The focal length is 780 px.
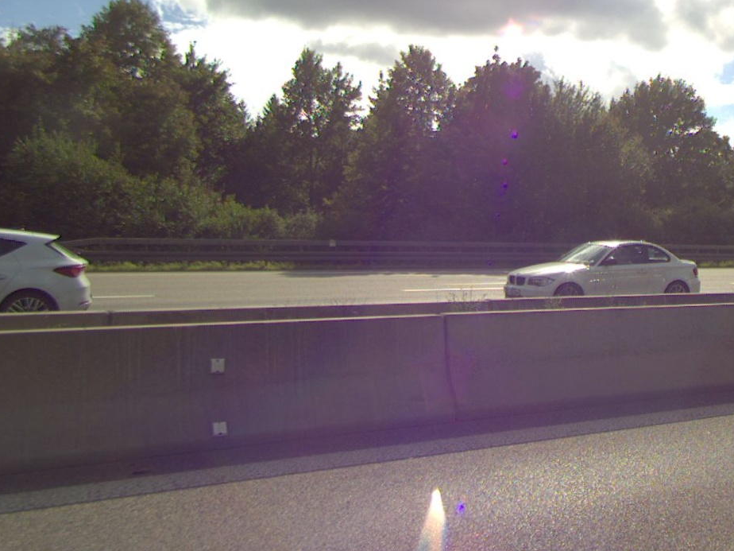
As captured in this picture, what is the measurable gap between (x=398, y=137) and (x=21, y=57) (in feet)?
54.0

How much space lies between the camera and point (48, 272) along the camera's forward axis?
37.2 feet

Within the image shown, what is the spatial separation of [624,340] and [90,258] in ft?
25.3

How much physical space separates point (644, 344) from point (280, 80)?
5315cm

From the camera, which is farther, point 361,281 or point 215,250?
point 215,250

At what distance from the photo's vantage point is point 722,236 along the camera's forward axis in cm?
4404

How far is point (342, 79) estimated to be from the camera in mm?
55896

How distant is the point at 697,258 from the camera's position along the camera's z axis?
1566 cm

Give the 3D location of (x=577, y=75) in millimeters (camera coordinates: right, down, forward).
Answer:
(12594, -11501, 45210)

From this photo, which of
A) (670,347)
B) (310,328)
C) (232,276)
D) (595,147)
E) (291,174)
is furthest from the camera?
(291,174)

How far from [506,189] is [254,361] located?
3612cm

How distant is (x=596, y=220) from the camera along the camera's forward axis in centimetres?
4014

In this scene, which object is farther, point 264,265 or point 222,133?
point 222,133

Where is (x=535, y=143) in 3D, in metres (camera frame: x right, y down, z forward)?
(10.55, -7.90, 47.60)

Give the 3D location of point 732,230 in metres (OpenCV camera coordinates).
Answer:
(22.34, -2.53, 45.04)

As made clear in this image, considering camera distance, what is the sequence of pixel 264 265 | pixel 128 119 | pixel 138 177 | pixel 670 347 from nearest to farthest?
pixel 670 347 < pixel 264 265 < pixel 138 177 < pixel 128 119

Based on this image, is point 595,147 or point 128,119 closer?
point 128,119

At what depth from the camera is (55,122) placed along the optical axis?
126 ft

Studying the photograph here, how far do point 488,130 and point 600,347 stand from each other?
3470cm

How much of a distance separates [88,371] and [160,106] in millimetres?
35797

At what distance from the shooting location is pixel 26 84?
3463cm

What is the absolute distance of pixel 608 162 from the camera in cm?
4406

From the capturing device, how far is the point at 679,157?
56844mm
